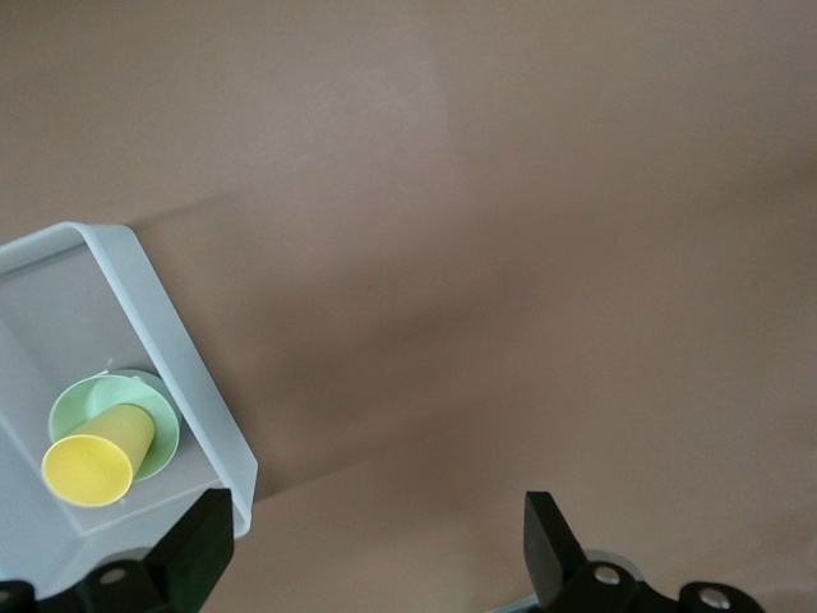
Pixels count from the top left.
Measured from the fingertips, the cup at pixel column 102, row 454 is sixteen inches away.
